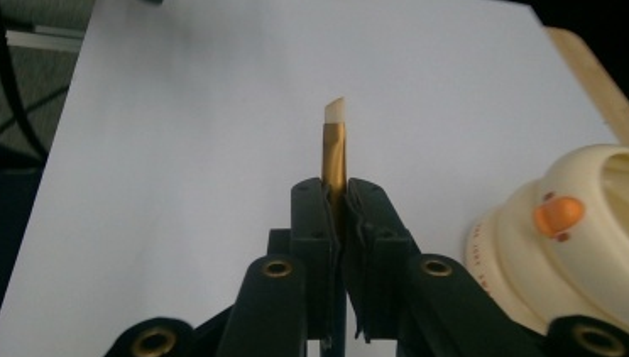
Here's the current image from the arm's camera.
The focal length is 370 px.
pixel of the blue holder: no blue holder visible
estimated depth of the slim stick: 109 mm
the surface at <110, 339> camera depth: 178 mm
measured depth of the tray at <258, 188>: no tray in view
